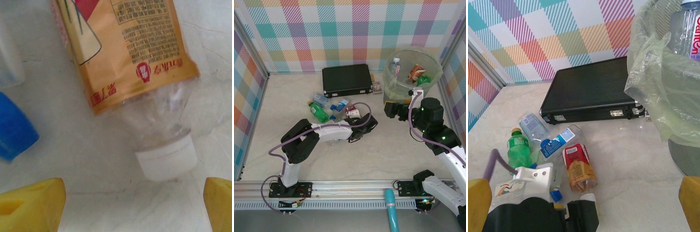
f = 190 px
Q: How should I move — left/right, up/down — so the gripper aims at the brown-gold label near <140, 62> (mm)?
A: Right: 2 mm, then up: 59 mm
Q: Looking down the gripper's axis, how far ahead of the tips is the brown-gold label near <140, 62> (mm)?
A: Approx. 6 mm
